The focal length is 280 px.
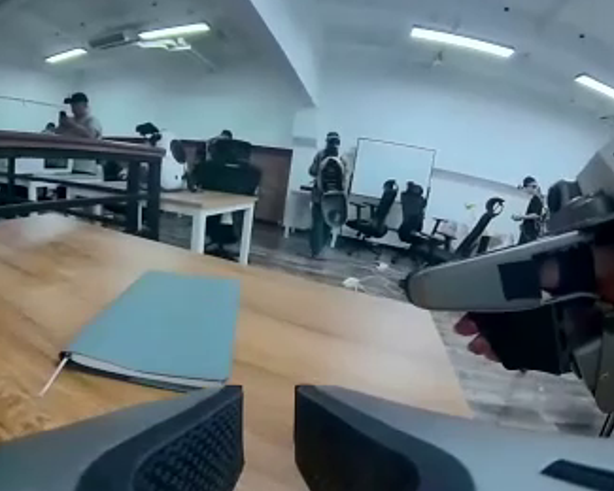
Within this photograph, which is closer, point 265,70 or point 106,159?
point 106,159

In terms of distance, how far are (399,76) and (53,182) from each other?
4.593 m

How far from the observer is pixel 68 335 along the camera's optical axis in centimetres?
22.2

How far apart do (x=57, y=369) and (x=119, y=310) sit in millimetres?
102

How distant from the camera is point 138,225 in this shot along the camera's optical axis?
1.338m

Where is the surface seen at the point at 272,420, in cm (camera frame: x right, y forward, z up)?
(-2.4, 20.2, -13.7)

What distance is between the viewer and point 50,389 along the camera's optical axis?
0.156 metres

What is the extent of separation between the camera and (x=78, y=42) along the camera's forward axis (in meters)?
3.559

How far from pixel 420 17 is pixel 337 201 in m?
2.704

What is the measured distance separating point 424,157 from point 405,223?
113.3 cm

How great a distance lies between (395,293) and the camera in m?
2.794

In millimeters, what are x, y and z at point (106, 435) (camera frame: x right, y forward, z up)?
(-53, 58, -52)

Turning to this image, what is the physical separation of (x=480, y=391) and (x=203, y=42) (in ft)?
18.276

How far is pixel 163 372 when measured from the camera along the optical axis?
206 mm

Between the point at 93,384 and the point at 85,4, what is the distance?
5.506 m

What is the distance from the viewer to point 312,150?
14.676ft

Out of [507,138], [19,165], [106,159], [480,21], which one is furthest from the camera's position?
[507,138]

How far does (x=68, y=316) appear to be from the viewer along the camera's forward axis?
9.85 inches

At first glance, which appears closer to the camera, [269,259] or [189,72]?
[269,259]

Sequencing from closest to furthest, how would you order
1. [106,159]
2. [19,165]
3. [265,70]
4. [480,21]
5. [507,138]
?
[106,159] → [19,165] → [480,21] → [507,138] → [265,70]

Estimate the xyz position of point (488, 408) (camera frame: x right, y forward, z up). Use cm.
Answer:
(99.7, 131.3, -86.7)

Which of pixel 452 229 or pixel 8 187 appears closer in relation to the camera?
pixel 8 187

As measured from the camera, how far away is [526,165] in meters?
3.936
